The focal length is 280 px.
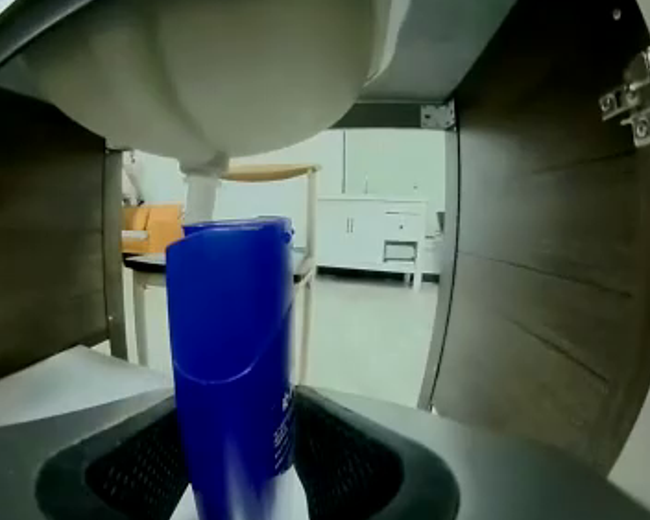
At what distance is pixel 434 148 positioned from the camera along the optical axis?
2.842 m

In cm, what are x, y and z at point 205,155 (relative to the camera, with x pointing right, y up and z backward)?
(-14.4, 13.2, -31.0)

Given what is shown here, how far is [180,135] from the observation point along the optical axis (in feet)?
0.887

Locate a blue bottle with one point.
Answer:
(233, 378)

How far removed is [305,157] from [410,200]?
4.034 feet

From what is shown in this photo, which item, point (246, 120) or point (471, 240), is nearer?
point (246, 120)

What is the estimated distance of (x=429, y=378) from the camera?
0.526m

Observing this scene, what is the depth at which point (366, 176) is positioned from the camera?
9.574ft

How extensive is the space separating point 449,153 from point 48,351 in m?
0.868

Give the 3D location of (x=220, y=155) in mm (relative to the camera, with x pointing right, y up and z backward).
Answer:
(-131, 137, -328)

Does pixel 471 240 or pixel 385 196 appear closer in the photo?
pixel 471 240

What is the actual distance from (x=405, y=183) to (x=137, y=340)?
2871 mm

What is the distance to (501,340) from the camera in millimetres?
306

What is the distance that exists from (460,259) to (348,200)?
1989 millimetres

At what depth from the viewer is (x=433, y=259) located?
2807 millimetres

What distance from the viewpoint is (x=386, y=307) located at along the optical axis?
6.579 ft

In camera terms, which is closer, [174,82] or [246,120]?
[174,82]

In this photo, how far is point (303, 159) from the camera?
9.536ft
